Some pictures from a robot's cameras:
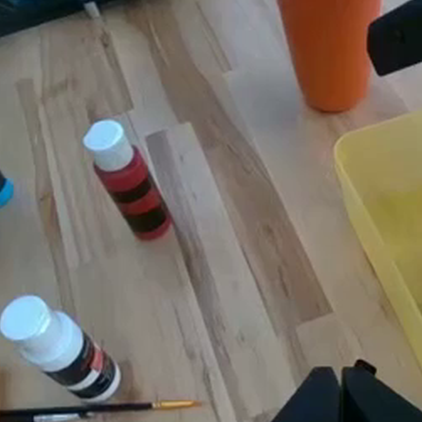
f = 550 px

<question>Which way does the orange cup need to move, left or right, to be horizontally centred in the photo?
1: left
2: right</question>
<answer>1</answer>
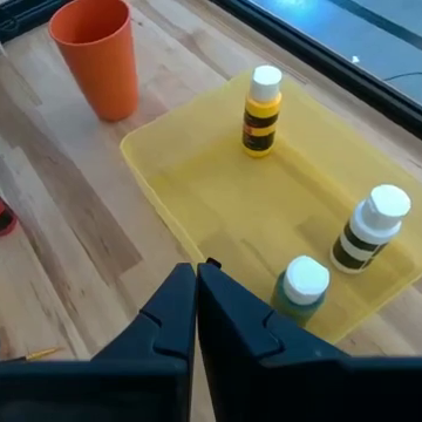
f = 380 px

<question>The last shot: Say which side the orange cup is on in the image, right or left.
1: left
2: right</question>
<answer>1</answer>
